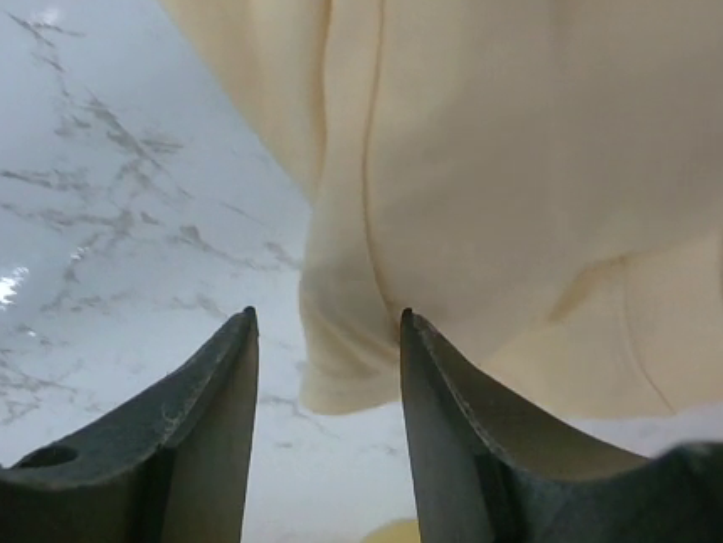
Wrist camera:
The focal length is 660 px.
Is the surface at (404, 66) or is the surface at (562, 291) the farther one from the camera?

The surface at (562, 291).

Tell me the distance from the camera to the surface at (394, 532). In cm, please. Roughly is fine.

Approx. 28 cm.

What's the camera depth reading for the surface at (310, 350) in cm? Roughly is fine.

Approx. 17 cm.

